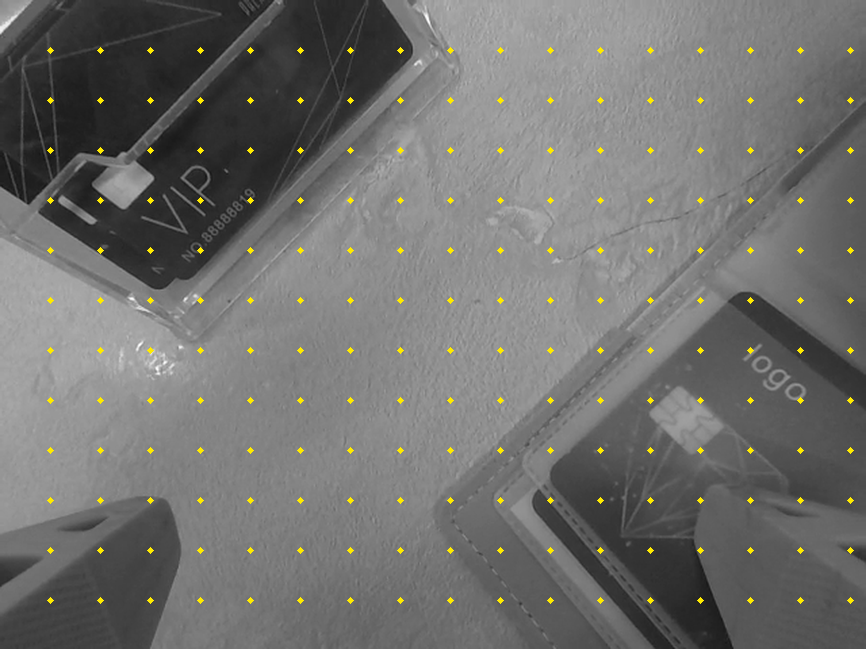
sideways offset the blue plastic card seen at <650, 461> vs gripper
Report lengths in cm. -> right: 4.2 cm
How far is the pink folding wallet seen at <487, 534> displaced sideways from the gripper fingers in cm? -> right: 1.2 cm
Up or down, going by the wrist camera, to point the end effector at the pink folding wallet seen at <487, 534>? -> down
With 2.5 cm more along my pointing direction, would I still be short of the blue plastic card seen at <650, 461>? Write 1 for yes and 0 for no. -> 0
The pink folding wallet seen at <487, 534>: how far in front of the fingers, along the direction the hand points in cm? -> about 1.2 cm
